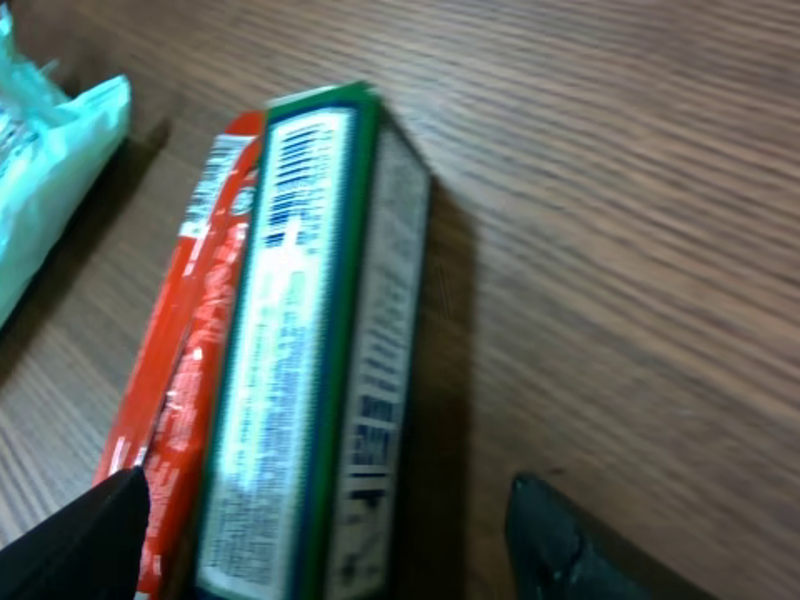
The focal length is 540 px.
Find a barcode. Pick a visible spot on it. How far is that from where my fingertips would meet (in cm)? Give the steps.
Where the fingertips would meet: pixel (325, 497), depth: about 9.5 cm
Barcode: pixel (229, 144), depth: about 14.6 cm
Ahead = object depth - fingertip depth = 14.6 - 9.5 = 5.1 cm
Right of the fingertips: about -2.6 cm
Down from the fingertips: about -7.7 cm
Distance = sqrt(ahead^2 + right^2 + down^2) = sqrt(5.1^2 + (-2.6)^2 + (-7.7)^2) = 9.6 cm
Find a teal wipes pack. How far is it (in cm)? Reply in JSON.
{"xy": [7, 144], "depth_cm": 15.5}
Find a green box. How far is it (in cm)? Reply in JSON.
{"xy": [315, 382], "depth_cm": 8.5}
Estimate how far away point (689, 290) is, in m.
0.096
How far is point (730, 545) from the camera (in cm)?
8.5
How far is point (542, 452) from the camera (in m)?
0.100
